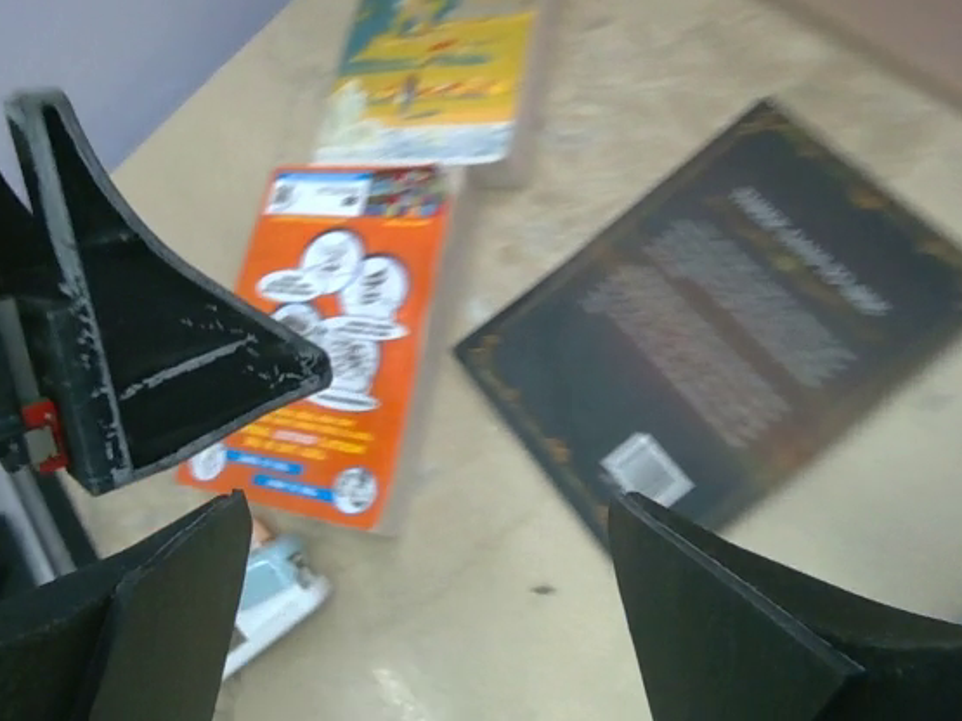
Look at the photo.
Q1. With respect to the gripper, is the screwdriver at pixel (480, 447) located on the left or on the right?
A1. I can't see the screwdriver here.

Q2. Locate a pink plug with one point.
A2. I'd need a view that shows the pink plug, and this one doesn't.

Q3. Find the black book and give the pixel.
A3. (751, 305)

